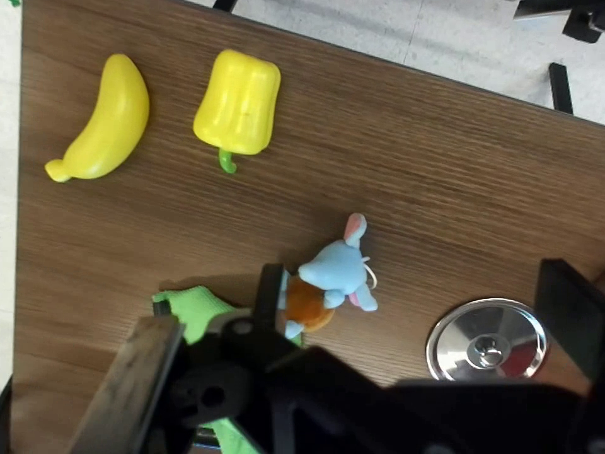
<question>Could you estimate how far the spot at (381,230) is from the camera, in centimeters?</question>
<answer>That's 34.4 centimeters.</answer>
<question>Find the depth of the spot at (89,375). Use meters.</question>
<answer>Looks like 0.430 meters.</answer>
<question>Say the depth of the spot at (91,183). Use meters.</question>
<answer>The depth is 0.356 meters.</answer>
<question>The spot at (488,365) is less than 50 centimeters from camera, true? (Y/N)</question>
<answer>Y</answer>
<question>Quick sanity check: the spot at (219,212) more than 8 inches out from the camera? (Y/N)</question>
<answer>Y</answer>
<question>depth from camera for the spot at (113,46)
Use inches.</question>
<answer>The depth is 12.6 inches.</answer>
